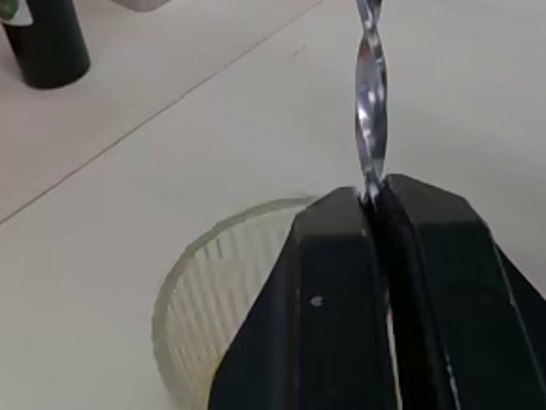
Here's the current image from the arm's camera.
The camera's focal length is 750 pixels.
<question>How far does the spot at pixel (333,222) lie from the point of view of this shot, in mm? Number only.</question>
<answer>80</answer>
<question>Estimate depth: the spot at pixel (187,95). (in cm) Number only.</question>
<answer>38.6</answer>
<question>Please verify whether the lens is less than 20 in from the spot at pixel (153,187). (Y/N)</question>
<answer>Y</answer>
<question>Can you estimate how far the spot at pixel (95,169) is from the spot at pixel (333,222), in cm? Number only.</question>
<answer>28.8</answer>
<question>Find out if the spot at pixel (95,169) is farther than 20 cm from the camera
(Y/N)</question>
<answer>Y</answer>
